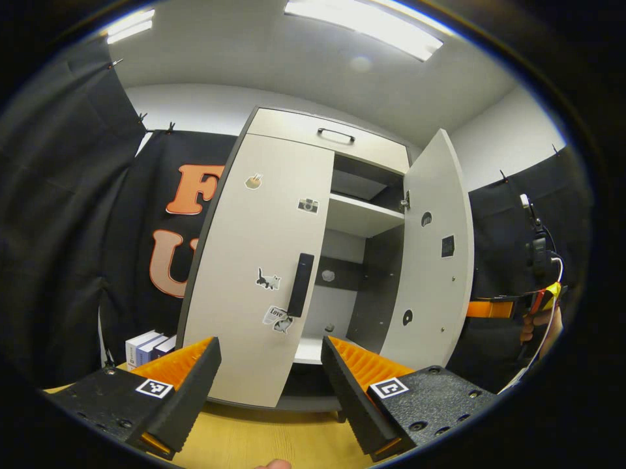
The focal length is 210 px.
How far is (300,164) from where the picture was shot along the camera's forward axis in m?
0.517

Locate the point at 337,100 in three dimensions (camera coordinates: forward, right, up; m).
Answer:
(1.808, 0.351, 1.616)

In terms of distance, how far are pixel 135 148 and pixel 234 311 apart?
1049 mm

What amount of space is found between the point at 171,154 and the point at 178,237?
1.730ft

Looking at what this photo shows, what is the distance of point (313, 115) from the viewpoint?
597 mm

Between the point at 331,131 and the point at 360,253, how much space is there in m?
0.513

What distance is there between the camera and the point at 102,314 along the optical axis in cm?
51.7

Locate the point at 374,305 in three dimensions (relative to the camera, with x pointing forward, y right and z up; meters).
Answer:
(0.617, 0.207, -0.254)

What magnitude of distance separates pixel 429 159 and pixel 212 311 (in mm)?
668

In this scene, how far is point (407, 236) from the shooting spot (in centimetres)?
52.6

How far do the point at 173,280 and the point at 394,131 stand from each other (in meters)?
2.654

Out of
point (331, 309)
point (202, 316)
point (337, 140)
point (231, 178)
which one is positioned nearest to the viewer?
point (202, 316)

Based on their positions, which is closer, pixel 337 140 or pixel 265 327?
pixel 265 327

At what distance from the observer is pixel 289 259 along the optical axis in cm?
44.3

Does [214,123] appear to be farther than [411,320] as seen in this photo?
Yes

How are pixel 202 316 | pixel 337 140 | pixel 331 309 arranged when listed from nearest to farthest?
pixel 202 316
pixel 337 140
pixel 331 309

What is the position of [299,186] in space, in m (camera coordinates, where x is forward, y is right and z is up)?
(0.497, -0.030, 0.133)

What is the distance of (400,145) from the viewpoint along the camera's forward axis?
2.090ft

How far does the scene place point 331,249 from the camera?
0.788 meters

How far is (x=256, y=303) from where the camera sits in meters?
0.404

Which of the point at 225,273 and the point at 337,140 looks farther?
the point at 337,140

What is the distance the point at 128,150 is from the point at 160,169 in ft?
0.722

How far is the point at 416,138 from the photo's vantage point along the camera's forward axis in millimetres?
2089
